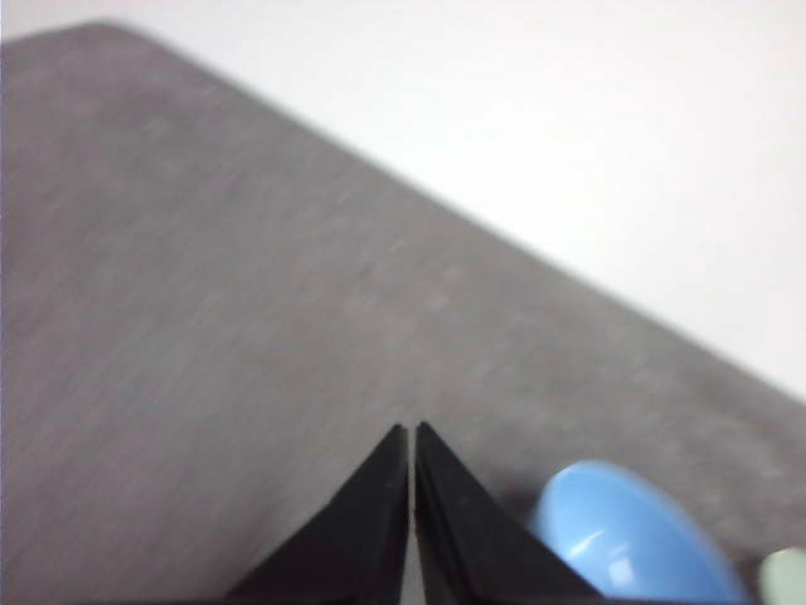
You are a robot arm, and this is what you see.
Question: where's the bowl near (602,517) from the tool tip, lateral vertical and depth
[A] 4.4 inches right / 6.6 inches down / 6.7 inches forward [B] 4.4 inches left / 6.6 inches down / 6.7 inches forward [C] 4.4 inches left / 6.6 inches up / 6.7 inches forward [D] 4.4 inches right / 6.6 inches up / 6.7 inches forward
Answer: A

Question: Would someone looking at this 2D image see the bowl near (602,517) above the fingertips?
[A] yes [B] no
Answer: B

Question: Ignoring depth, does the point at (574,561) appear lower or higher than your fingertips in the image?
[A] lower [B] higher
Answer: A

